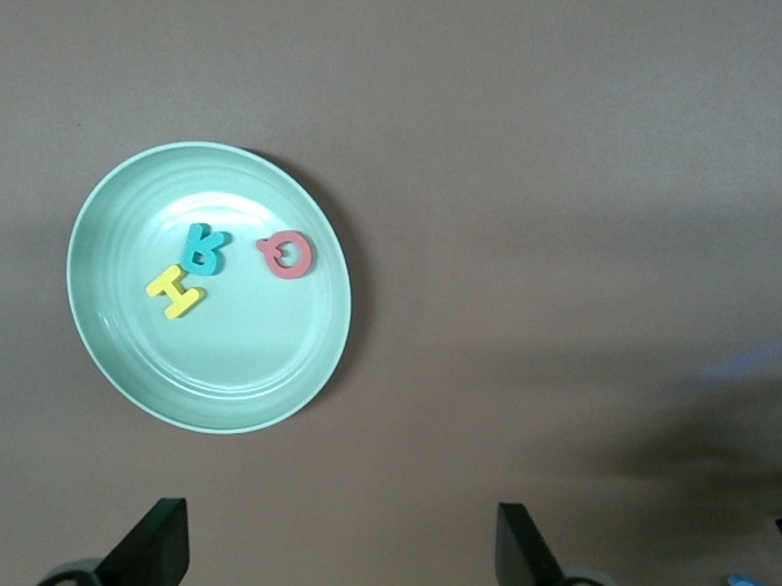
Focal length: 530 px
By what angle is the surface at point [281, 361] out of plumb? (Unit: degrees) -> 77°
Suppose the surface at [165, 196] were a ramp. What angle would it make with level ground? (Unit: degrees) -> 16°
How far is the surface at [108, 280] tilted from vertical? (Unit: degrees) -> 63°
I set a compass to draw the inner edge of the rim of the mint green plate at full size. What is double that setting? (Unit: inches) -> 7 inches
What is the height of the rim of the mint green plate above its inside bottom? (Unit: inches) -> 1 inch
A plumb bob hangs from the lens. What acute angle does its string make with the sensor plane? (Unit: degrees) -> 78°
